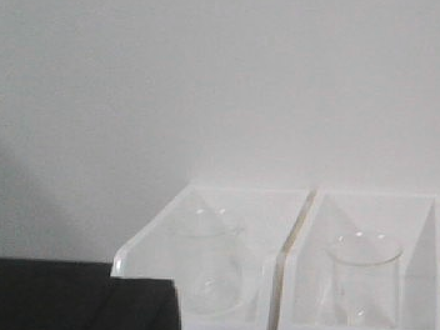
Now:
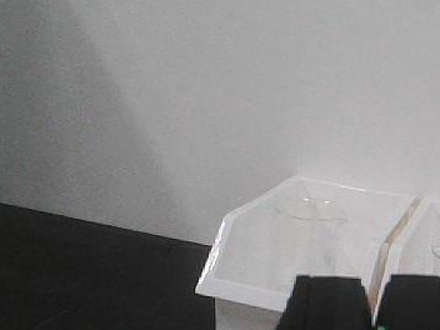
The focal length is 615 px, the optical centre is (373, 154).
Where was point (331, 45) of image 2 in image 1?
[203, 52]
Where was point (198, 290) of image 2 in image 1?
out of view
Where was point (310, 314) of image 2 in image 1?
on the gripper
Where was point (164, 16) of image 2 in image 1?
[19, 39]
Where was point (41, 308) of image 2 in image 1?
out of view
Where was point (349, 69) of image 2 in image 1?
[225, 74]
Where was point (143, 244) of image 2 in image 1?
[42, 274]
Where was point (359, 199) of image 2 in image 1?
[256, 199]
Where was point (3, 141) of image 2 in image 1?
out of view
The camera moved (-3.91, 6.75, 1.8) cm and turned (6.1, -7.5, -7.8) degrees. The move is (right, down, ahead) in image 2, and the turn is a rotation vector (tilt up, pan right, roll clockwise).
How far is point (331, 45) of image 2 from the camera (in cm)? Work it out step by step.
Same point in image 1: (203, 52)
Lens distortion: small
With the camera's turn undone = (203, 52) rotated by (-6.1, 7.5, 7.8) degrees = (299, 104)
Shift in y = 104 − 45 = 59 px
Pixels from centre = 104 − 154 = -50 px
Depth = (focal length × move down − pixels from centre × move ahead) ÷ shift = (615 × 6.75 − (-50) × 1.8) ÷ 59 = (4151.25 − (-90)) ÷ 59 = 4241.25 ÷ 59 = 71.9 cm
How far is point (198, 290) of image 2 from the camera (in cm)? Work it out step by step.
Same point in image 1: out of view, so can't triangulate
Depth ≈ 54.9 cm
